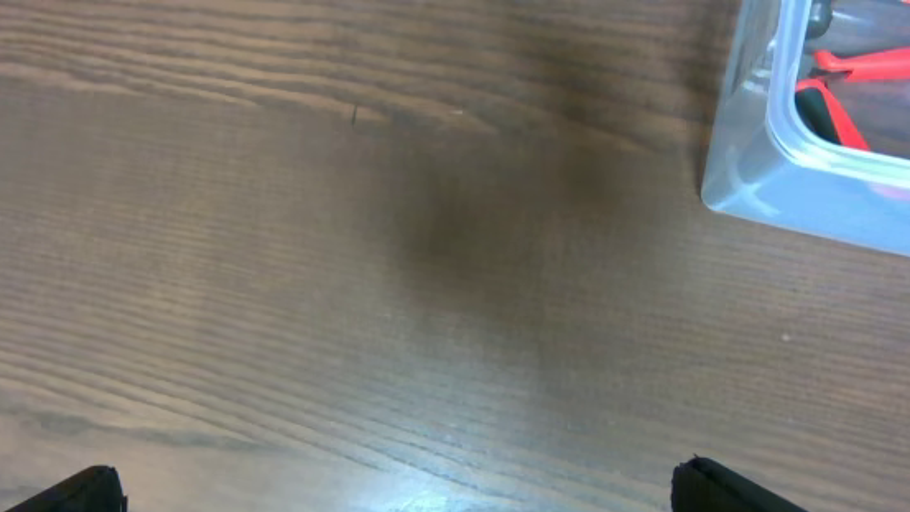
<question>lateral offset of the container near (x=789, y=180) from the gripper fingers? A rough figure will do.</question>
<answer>right 13 cm</answer>
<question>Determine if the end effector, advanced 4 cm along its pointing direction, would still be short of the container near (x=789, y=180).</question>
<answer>yes</answer>
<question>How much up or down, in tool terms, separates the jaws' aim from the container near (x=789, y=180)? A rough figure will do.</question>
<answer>up 3 cm</answer>
